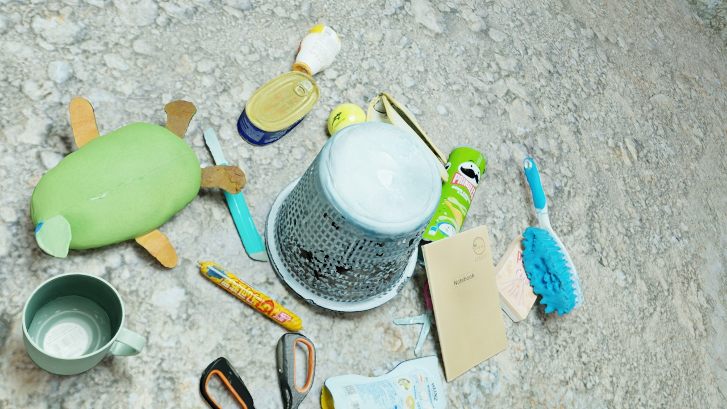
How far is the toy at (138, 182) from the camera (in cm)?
62.3
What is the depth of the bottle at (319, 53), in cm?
87.9
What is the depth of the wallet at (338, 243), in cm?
77.7
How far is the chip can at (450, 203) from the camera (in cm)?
88.5
